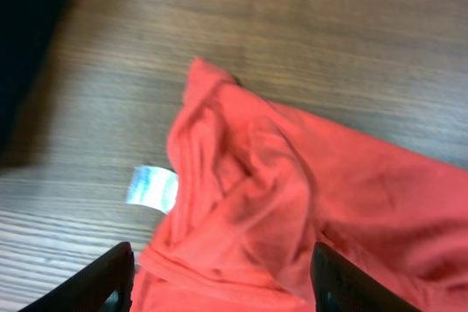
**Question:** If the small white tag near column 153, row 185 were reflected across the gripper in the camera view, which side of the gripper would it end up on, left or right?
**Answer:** right

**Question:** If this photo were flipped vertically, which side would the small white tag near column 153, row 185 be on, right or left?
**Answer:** left

